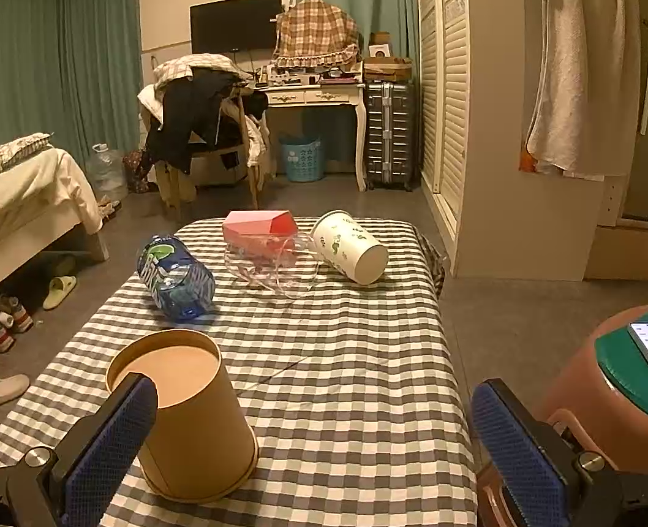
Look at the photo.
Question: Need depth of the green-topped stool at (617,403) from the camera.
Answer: 0.308m

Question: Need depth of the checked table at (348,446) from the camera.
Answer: 0.244m

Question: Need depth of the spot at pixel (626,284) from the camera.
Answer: 1.324m

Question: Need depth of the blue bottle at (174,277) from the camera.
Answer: 0.362m

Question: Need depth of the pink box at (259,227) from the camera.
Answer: 0.494m

